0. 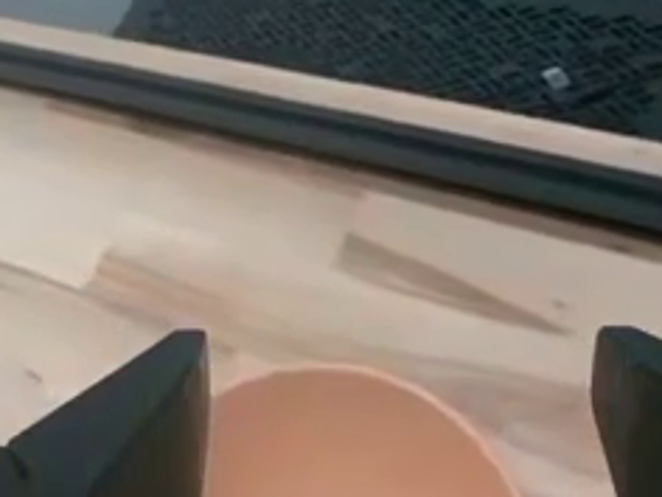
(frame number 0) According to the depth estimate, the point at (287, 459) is 0.33 m from the camera.
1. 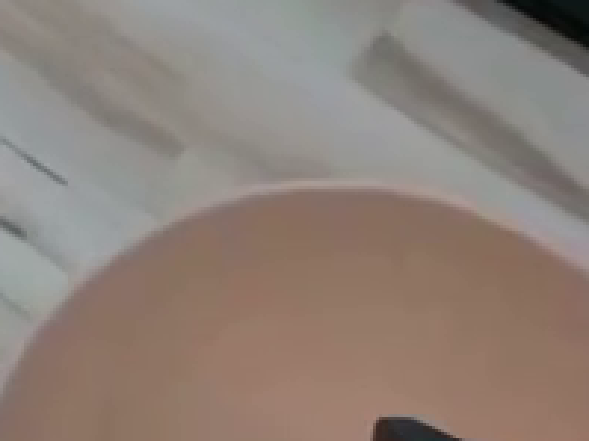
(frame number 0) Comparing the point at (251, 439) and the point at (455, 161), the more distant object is the point at (455, 161).
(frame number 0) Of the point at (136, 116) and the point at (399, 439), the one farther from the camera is the point at (136, 116).
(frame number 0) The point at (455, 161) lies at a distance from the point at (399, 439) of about 0.14 m.
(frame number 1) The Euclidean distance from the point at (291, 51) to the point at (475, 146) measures 0.06 m.
